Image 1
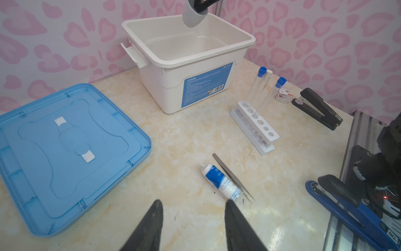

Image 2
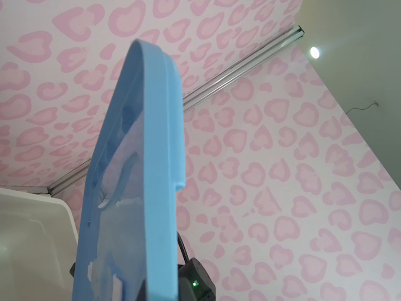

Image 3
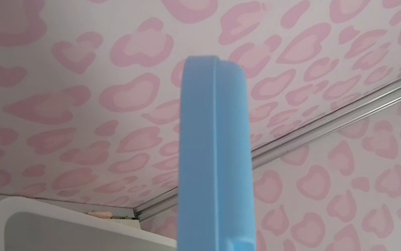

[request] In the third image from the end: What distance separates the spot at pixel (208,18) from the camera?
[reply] The depth is 0.532m.
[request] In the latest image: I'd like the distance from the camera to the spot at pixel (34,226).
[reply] About 0.299m from the camera.
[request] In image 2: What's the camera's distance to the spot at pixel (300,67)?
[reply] 0.832m, roughly.
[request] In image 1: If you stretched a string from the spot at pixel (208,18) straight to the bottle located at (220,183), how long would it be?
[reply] Just about 0.524m.
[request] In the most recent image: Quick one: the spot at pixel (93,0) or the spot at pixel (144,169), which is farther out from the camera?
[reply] The spot at pixel (144,169).
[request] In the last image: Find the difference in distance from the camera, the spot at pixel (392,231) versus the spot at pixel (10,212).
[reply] by 0.380m
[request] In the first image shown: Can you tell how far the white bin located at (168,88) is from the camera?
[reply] About 0.357m from the camera.
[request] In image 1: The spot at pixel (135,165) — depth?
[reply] I'd say 0.313m.
